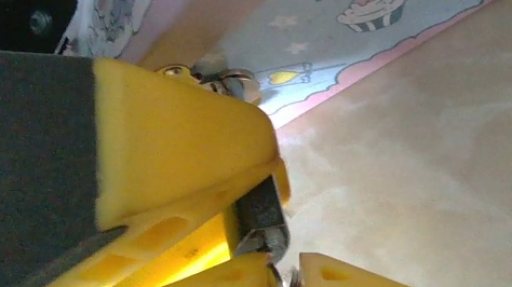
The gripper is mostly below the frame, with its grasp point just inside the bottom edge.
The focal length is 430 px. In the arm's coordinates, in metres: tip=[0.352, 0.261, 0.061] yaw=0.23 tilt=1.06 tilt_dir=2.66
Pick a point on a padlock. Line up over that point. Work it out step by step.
Padlock: pixel (257, 222)
Spot straight below the gripper: (422, 250)
Error right in the picture ≈ 0.000 m
Error up in the picture ≈ 0.011 m
Picture right, in the arm's axes = (cos(yaw), sin(yaw)) = (cos(0.23), sin(0.23)) = (0.974, 0.228)
Picture up, in the arm's axes = (-sin(yaw), cos(yaw)) = (-0.228, 0.974)
Move = error right × picture right + error up × picture up = 0.000 × (0.974, 0.228) + 0.011 × (-0.228, 0.974) = (-0.003, 0.011) m
Target = tip + move = (0.352, 0.261) + (-0.003, 0.011) = (0.349, 0.272) m
Length of the move = √((-0.003)² + 0.011²) = 0.011 m
Lined up before moving (within 0.02 m)? 0.011 < 0.02, so yes
